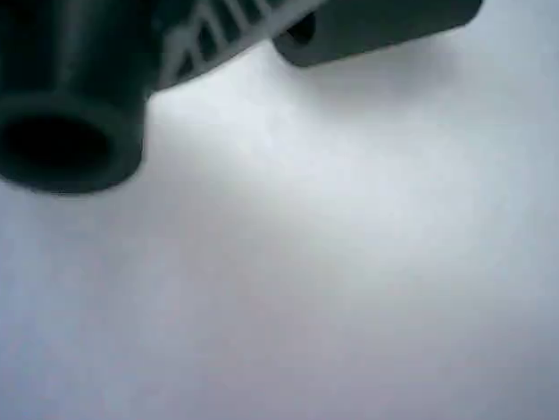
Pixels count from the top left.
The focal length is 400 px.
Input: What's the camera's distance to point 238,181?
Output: 14.8 centimetres
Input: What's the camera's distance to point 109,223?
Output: 15.9 centimetres
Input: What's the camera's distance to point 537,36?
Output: 12.3 centimetres
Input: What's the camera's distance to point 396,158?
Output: 14.3 centimetres
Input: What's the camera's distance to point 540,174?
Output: 14.4 centimetres
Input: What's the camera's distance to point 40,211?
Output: 15.8 centimetres
